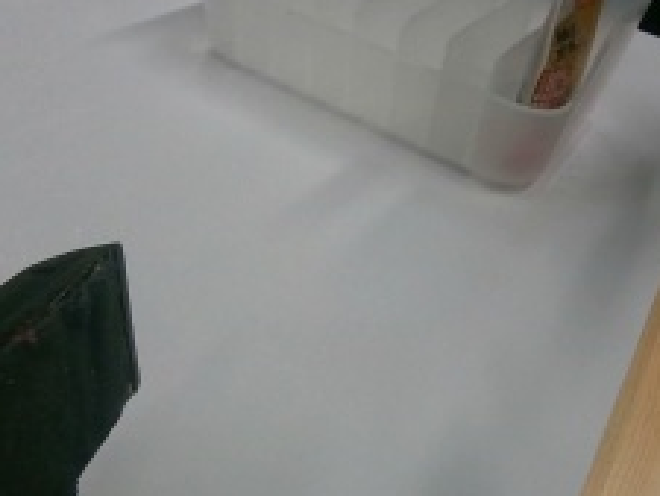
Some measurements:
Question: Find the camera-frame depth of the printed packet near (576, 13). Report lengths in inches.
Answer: 11.0 inches

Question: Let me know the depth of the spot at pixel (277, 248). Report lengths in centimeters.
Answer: 26.9 centimeters

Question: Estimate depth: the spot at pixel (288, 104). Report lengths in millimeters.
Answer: 357 millimeters

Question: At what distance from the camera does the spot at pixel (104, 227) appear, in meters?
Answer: 0.268 meters

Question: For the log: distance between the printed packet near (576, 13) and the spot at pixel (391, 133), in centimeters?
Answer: 10.7 centimeters

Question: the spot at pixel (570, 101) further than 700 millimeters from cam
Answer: Nope

